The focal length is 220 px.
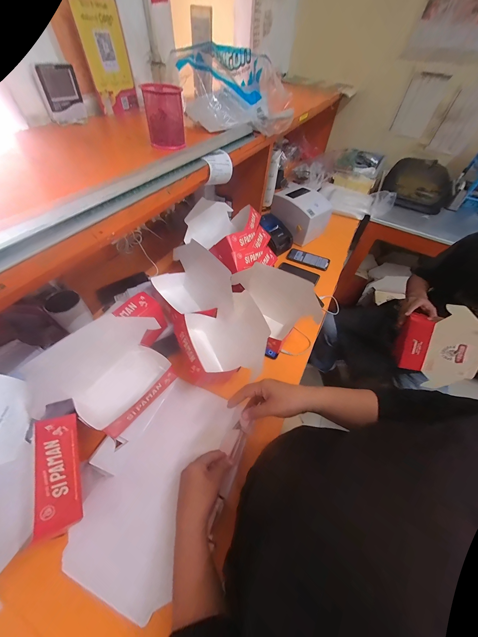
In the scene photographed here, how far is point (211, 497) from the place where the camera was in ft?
1.220

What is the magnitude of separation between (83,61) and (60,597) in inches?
43.79

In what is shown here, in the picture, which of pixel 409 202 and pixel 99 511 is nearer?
pixel 99 511

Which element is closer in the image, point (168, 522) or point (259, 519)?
point (259, 519)

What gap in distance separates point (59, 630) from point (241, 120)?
108.6 centimetres

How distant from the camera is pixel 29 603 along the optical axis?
1.118ft

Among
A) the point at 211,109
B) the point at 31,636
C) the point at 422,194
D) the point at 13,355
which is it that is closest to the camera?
the point at 31,636

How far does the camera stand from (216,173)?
497 mm

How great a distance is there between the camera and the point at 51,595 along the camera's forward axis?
1.167 feet

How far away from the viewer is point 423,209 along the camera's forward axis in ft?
4.081

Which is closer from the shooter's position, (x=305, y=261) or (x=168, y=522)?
(x=168, y=522)

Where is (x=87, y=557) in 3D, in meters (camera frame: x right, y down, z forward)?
(-0.256, 0.402, 0.374)

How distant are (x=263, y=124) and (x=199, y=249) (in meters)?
0.405

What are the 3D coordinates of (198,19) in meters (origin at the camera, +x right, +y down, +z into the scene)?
(-0.106, -0.778, 0.576)

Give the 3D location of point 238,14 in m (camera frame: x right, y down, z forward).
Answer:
(-0.004, -1.454, 1.061)

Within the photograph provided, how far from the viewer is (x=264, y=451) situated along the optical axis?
0.463 metres

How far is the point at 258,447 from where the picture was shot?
0.526m

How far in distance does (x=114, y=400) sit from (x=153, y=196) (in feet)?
1.464

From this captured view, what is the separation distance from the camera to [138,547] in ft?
1.309

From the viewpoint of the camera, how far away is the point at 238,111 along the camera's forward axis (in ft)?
1.953

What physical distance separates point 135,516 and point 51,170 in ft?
2.757

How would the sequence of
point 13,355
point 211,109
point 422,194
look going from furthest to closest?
point 422,194, point 211,109, point 13,355

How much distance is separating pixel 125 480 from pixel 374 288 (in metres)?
1.641
